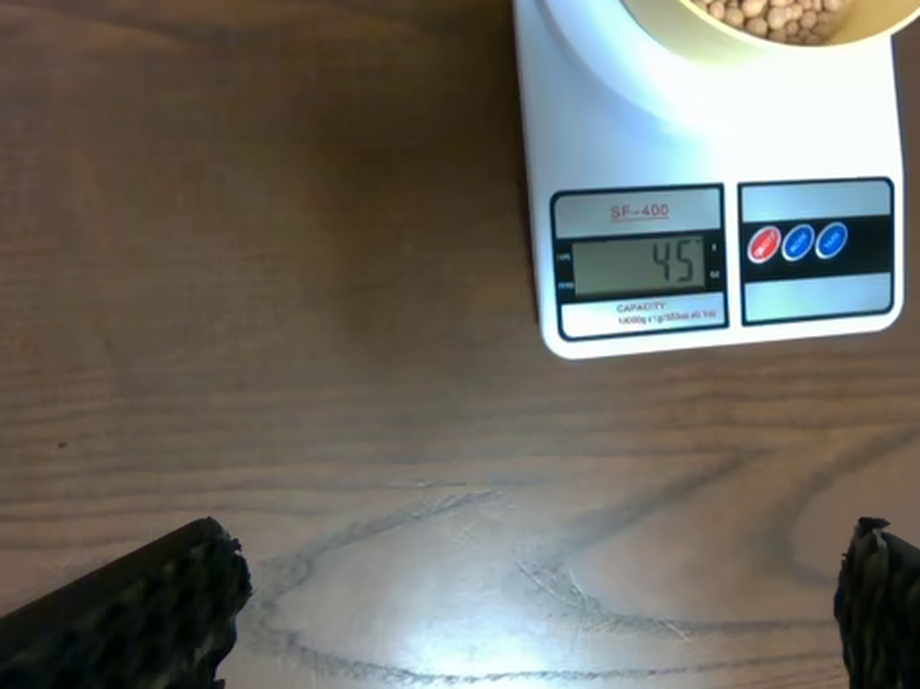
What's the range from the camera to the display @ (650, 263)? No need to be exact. 24 cm
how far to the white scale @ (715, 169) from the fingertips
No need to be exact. 19 cm
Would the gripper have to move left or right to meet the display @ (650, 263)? right
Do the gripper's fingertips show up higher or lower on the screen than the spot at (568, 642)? higher
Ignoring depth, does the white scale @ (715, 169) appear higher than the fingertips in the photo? yes
